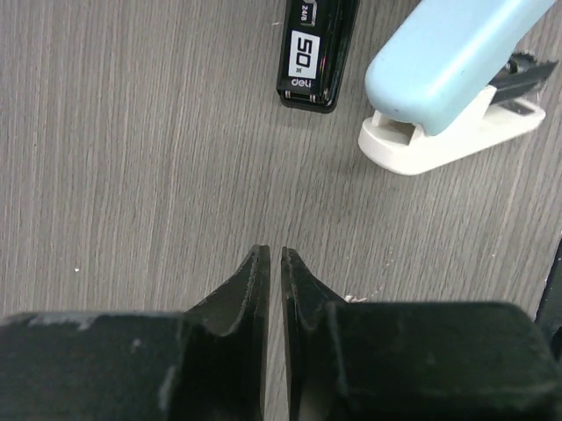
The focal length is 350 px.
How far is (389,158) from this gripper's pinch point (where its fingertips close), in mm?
63

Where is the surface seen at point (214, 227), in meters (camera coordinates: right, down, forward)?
(-0.042, 0.010, 0.216)

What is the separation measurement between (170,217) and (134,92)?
0.270 ft

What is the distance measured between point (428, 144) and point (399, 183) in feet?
0.260

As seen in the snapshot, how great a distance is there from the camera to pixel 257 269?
0.112 m

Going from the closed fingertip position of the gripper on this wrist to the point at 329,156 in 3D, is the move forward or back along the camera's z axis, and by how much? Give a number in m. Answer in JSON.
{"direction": "forward", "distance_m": 0.049}

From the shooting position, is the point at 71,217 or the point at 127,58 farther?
the point at 71,217

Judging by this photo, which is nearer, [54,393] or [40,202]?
[54,393]

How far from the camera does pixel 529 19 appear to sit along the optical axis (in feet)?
0.316

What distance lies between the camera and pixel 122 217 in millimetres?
228

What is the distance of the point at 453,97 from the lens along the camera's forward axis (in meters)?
0.101

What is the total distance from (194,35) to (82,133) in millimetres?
98

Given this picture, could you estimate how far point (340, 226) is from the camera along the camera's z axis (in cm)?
20.2

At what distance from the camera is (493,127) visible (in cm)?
13.7

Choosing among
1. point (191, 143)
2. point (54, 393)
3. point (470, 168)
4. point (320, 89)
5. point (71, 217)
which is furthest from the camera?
point (71, 217)

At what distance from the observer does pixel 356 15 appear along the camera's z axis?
0.601ft

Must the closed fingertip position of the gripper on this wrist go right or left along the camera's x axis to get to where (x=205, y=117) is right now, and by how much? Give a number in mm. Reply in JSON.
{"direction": "left", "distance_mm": 43}

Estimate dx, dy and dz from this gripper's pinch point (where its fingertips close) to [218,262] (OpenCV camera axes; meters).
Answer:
(-0.037, 0.014, 0.069)

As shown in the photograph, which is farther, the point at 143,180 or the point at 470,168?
the point at 143,180

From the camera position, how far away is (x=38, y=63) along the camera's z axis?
226mm

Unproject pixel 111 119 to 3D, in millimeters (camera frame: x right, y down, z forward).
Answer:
(-110, -60, 221)

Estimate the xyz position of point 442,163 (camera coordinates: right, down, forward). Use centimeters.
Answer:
(5.7, -1.7, 12.2)

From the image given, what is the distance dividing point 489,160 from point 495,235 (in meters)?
0.041

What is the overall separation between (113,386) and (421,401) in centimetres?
2.7

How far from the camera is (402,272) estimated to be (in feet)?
0.649

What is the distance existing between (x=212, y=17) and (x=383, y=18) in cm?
9.8

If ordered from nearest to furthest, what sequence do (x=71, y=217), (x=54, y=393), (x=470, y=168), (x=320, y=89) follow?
(x=54, y=393) → (x=320, y=89) → (x=470, y=168) → (x=71, y=217)
